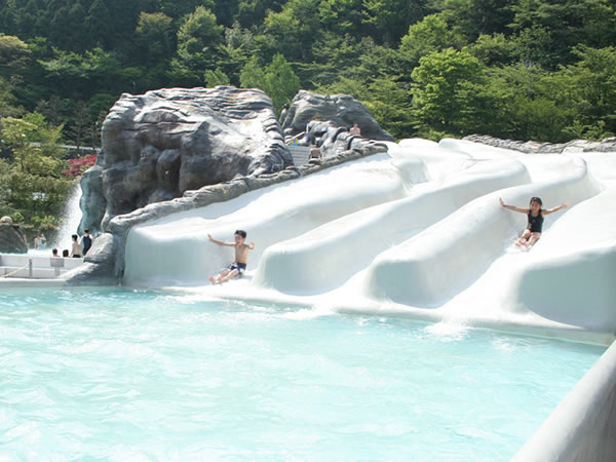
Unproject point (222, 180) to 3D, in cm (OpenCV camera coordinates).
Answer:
(-177, -105, 1235)

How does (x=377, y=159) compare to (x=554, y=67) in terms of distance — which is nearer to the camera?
(x=377, y=159)

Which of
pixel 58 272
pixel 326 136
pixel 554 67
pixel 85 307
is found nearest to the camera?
pixel 85 307

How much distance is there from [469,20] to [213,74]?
52.2ft

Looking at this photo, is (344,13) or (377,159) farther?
(344,13)

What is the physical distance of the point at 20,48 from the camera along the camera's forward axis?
38031mm

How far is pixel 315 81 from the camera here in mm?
37594

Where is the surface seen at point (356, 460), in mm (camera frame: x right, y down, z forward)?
(287, 1349, 3514)

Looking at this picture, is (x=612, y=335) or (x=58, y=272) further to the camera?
(x=58, y=272)

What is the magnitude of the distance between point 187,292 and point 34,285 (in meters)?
2.26

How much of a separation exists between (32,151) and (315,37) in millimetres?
23654

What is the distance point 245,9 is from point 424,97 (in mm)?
27553

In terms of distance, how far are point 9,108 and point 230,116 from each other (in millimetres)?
21918

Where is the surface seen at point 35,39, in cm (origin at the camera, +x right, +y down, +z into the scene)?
(-1838, -1291, 4028)

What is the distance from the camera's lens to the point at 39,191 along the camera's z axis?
73.8 feet

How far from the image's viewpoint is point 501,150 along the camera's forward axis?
15.7 metres

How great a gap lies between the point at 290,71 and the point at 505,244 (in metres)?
28.2

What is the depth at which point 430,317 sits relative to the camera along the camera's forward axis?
672 centimetres

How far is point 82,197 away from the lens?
54.9 feet

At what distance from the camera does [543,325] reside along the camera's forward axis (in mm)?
6082

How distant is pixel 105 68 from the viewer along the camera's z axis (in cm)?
3912

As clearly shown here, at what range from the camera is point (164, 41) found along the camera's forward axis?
142ft

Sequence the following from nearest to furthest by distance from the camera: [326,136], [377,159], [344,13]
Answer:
[377,159], [326,136], [344,13]
